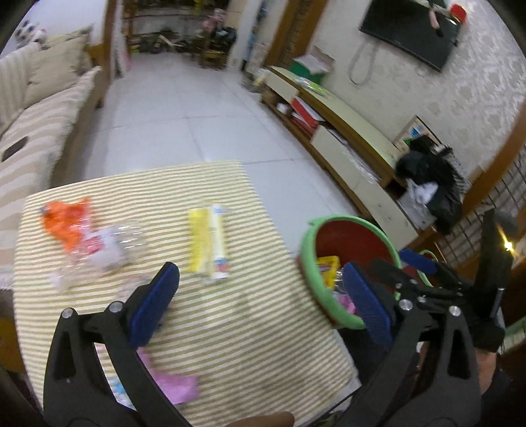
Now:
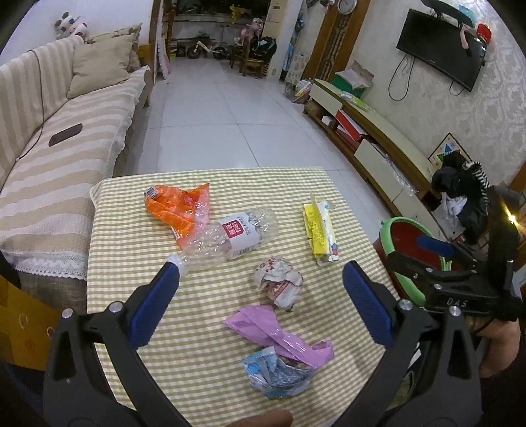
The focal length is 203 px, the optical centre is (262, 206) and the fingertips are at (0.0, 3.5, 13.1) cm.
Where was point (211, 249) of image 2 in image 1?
[83, 264]
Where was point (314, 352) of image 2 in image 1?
[175, 389]
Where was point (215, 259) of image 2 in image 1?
[91, 274]
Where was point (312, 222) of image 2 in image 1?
[197, 231]
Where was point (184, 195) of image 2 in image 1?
[70, 210]
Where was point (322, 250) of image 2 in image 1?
[197, 268]
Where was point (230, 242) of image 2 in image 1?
[90, 258]
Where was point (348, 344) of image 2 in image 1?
[228, 381]
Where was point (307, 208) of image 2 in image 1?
[194, 213]
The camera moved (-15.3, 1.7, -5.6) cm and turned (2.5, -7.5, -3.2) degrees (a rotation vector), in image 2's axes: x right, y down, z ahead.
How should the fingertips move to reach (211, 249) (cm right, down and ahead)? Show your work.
In image 1: (83, 264)
Lens distortion: too large to triangulate
Depth by eye ≈ 26.3 cm
Right of the camera ≈ -6.8 cm
Down from the camera ≈ 5.8 cm
From the fingertips = (right, down, depth) - fingertips = (-6.8, 5.8, 26.3) - (0.0, 3.5, 13.1) = (-6.8, 2.3, 13.2) cm
If I closed now, would that point be between the fingertips? no
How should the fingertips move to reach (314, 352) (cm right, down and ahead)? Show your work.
In image 1: (175, 389)
Lens distortion: too large to triangulate
Depth by eye ≈ 18.6 cm
Right of the camera ≈ 6.1 cm
Down from the camera ≈ 17.3 cm
From the fingertips = (right, down, depth) - fingertips = (6.1, 17.3, 18.6) - (0.0, 3.5, 13.1) = (6.1, 13.8, 5.5) cm
If I closed now, would that point be between the fingertips? no
